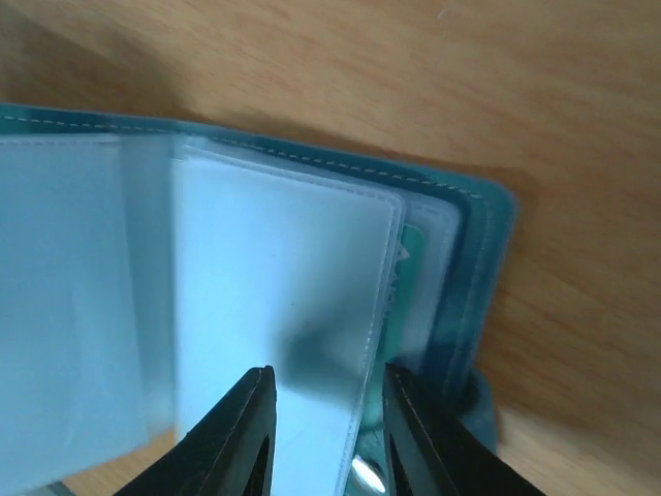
* **the spot at column 148, row 137 observed depth (mm):** 96
* **range the spot at column 323, row 479 to the spot at column 483, row 199 (mm):** 85
* **the spot at column 413, row 215 ↔ the spot at column 471, row 228 distance (mm):** 11
* **lens-to-spot at column 483, row 199 distance (mm):** 79
* **the spot at column 323, row 479 depth (from camera) (mm):** 110
